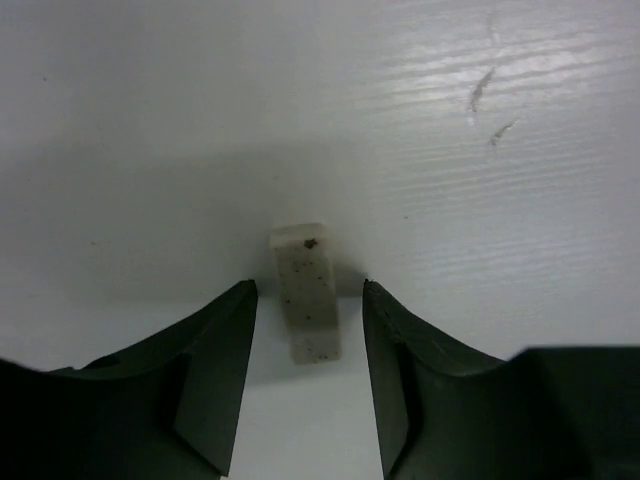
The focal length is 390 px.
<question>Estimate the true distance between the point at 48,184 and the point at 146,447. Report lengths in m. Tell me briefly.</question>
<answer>From the point at 48,184 to the point at 146,447 it is 0.109 m.</answer>
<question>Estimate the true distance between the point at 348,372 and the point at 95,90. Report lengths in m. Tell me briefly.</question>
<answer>From the point at 348,372 to the point at 95,90 it is 0.143 m.</answer>
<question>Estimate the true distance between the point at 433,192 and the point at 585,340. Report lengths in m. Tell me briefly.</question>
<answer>From the point at 433,192 to the point at 585,340 it is 0.099 m.</answer>
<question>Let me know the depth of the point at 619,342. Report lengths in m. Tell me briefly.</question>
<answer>In this image, the depth of the point at 619,342 is roughly 0.168 m.</answer>
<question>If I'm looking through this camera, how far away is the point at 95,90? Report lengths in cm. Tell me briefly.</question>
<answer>The camera sees the point at 95,90 at a depth of 12.4 cm.</answer>
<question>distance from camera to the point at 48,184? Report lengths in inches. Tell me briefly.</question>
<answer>The point at 48,184 appears at a camera distance of 5.3 in.</answer>
